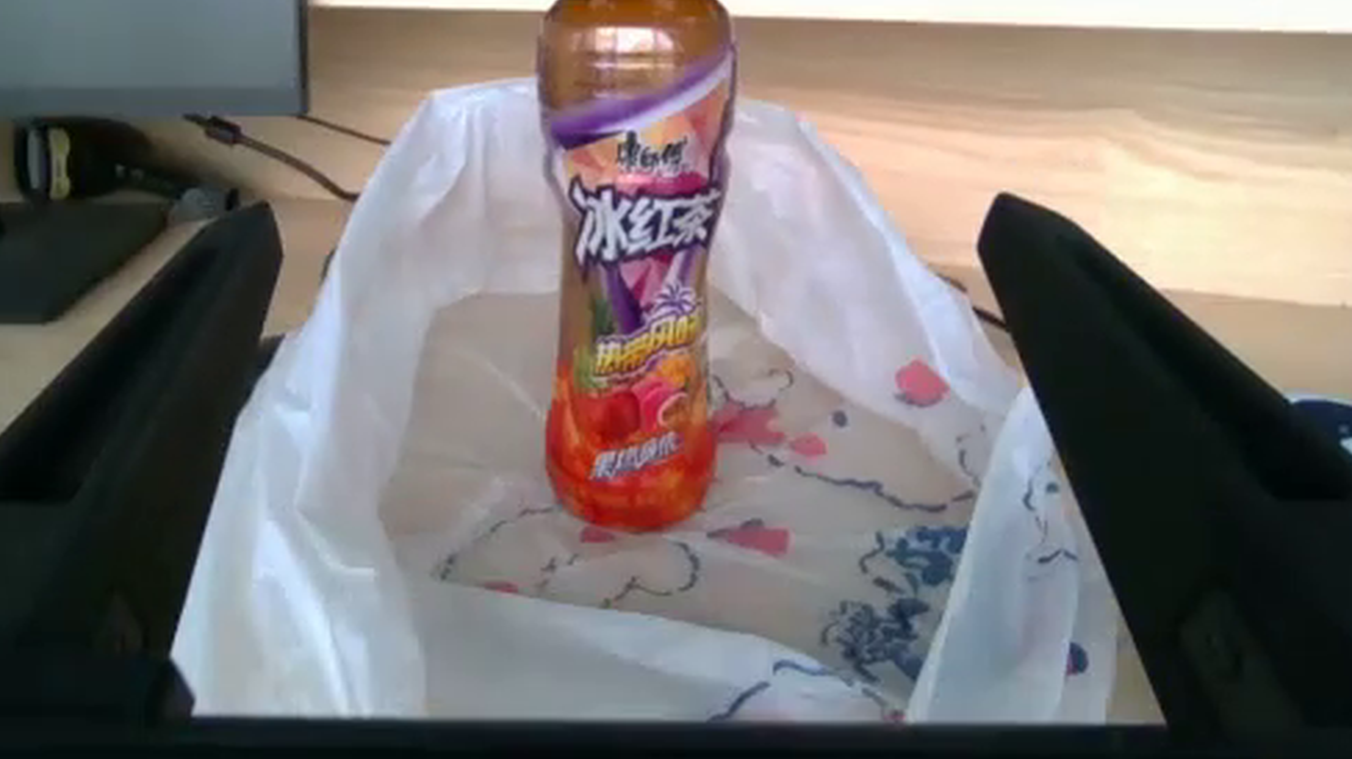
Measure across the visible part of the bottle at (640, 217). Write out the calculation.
Actual size: about 5.1 cm
Edges: (563, 217), (718, 217)
Size in the image = 718 - 563 = 155 px
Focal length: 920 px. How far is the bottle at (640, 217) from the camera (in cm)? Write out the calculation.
Depth = focal length * actual size / size in the image = 920 * 5.1 / 155 = 30.3 cm
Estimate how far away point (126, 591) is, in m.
0.076
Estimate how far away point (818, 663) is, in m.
0.261
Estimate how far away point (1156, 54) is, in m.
0.486
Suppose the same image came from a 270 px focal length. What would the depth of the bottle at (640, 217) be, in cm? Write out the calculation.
Depth = focal length * actual size / size in the image = 270 * 5.1 / 155 = 8.9 cm
